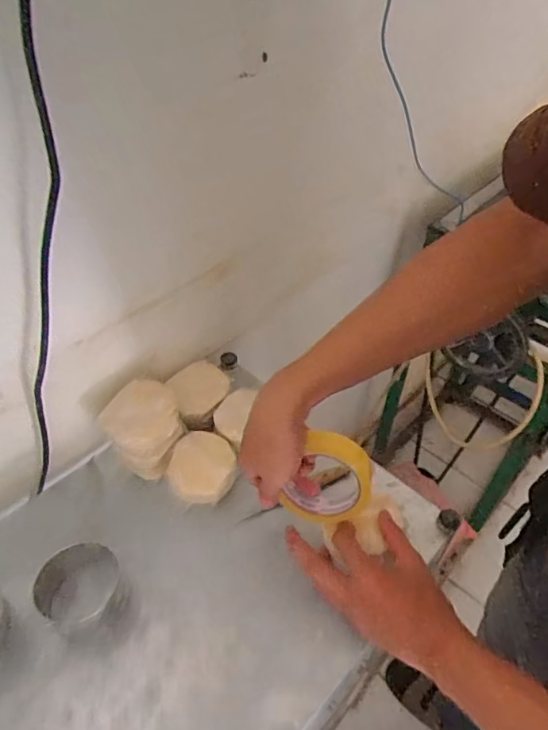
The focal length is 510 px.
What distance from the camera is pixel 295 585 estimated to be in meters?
0.54

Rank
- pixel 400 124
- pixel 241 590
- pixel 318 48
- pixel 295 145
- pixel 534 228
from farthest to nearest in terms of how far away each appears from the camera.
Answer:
pixel 400 124 > pixel 295 145 > pixel 318 48 > pixel 241 590 > pixel 534 228

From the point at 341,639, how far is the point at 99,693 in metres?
0.23

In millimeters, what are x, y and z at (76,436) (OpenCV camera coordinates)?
(-238, 87, 610)

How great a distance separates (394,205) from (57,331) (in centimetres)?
61.5

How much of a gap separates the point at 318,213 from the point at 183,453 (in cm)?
45.7

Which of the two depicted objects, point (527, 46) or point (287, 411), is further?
point (527, 46)

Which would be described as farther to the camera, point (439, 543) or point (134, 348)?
point (134, 348)

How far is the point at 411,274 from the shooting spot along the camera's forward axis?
0.38 m

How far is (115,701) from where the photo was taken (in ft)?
1.48

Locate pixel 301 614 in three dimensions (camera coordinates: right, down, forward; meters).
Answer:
(0.028, 0.253, 0.513)

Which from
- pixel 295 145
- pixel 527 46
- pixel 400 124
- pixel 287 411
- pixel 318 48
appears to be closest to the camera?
pixel 287 411

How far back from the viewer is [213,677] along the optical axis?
0.47 meters

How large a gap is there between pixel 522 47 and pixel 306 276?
812 millimetres

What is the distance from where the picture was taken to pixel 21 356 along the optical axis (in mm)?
511

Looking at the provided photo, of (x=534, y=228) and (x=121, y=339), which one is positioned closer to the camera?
(x=534, y=228)

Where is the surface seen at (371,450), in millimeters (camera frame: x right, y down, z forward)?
(289, 254, 1505)

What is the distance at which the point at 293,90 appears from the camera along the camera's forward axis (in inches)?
23.77

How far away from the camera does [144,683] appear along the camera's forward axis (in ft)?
1.51

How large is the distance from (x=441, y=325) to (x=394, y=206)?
1.865 feet

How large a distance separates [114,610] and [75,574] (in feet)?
0.18

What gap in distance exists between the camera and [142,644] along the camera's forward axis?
479 millimetres

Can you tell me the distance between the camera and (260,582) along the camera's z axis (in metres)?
0.54
